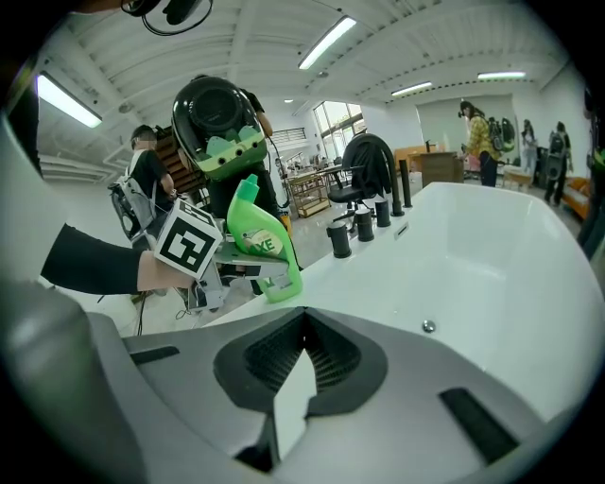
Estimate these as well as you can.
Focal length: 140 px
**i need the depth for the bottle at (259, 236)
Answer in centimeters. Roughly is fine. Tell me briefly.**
21 cm.

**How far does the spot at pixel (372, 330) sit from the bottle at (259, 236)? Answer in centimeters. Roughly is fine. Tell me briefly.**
Around 19 cm.

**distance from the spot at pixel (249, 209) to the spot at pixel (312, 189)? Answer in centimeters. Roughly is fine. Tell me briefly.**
Looks like 274 cm.

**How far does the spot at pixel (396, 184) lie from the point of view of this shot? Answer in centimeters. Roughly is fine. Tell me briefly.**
The depth is 42 cm.

